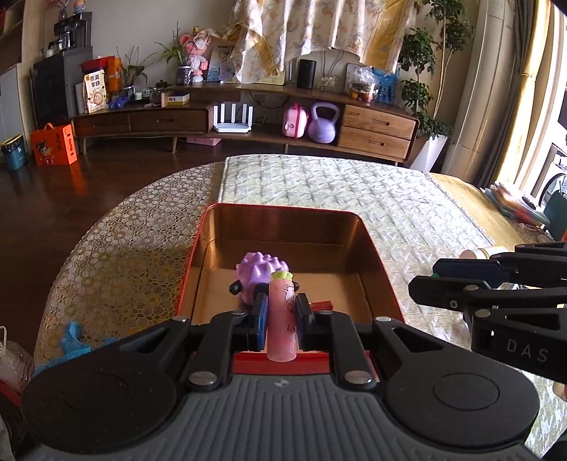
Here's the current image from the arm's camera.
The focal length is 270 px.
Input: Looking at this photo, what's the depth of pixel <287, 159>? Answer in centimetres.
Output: 53.0 centimetres
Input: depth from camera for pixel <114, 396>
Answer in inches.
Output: 1.8 inches
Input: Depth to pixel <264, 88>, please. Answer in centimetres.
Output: 149.9 centimetres
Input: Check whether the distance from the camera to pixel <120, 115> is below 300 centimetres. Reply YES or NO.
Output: YES
